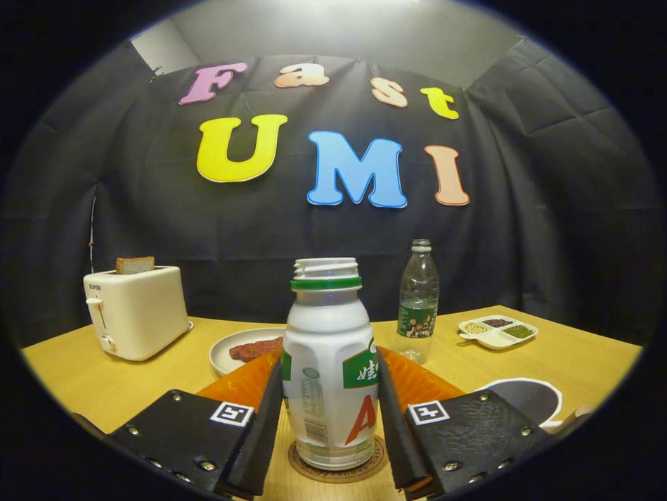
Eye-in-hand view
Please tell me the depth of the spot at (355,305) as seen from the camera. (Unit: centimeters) roughly 10.9 cm
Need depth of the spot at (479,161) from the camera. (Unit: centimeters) roughly 74.7 cm
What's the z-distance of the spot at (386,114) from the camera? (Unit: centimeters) roughly 71.0 cm
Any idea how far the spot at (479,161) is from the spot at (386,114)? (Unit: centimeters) roughly 43.4 cm
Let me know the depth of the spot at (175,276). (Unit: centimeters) roughly 35.7 cm
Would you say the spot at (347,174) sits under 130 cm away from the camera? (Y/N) Y
